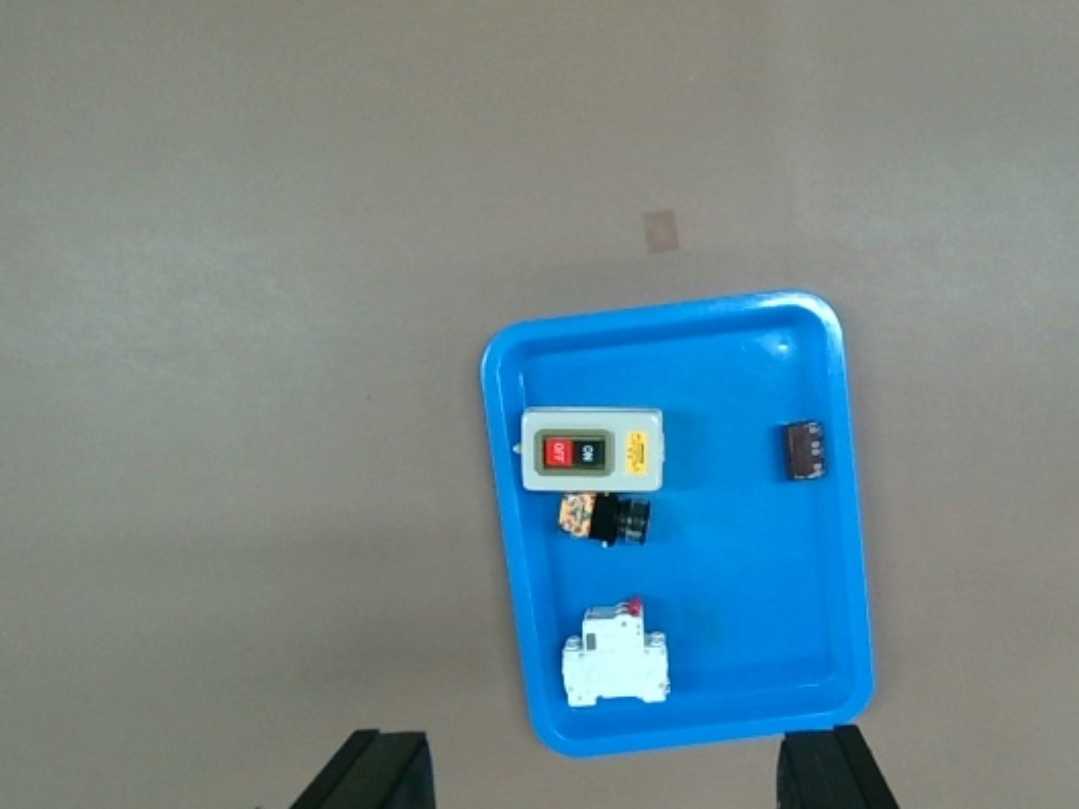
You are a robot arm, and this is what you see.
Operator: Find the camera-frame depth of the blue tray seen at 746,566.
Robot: I'd estimate 24.5 in.
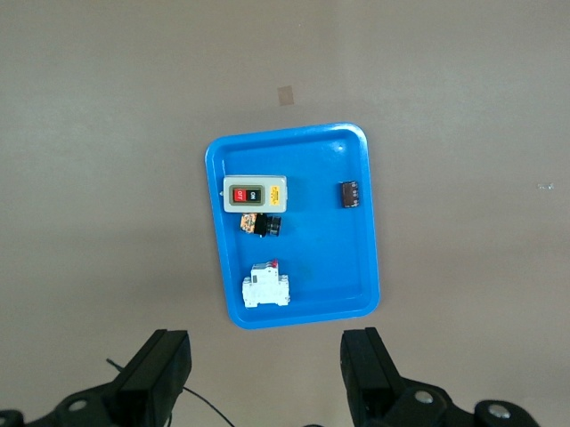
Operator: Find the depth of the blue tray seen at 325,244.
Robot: I'd estimate 24.0 in.
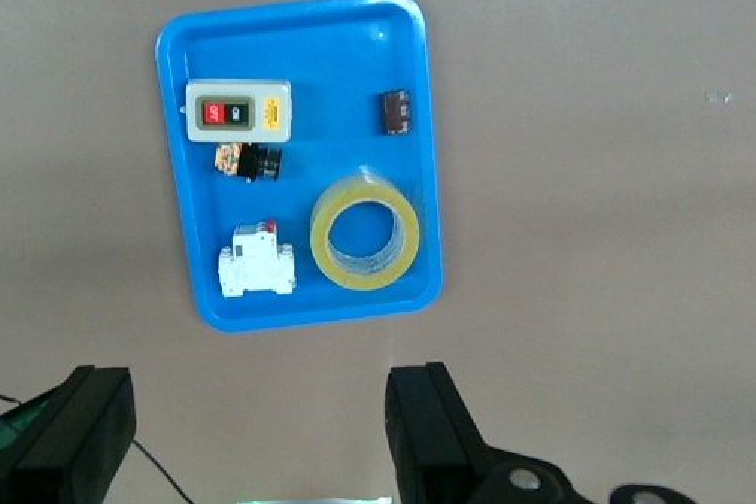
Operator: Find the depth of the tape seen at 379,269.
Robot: I'd estimate 23.7 in.
